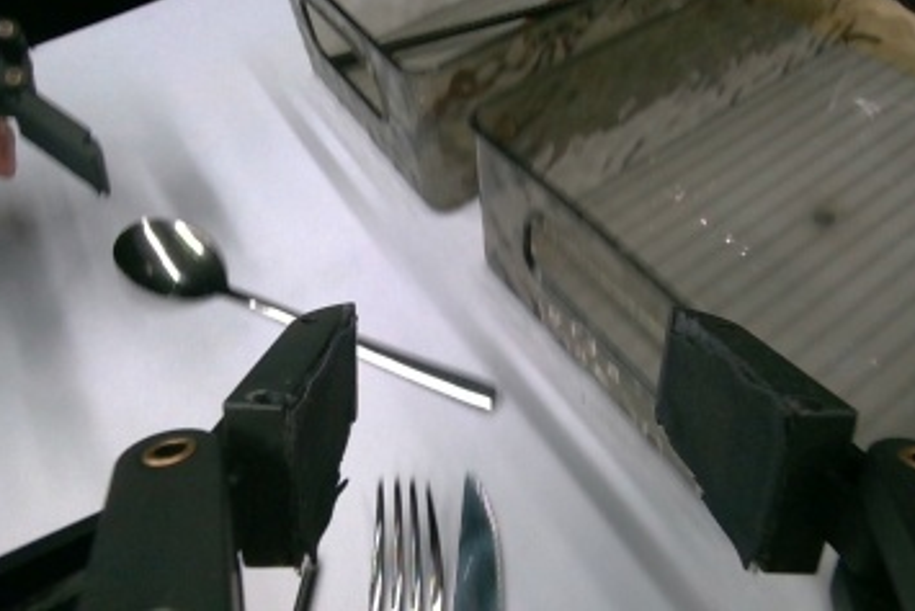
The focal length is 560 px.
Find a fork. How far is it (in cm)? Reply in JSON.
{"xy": [418, 586], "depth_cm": 17.6}
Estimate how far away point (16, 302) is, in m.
0.261
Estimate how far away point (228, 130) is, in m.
0.315
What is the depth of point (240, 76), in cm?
34.2
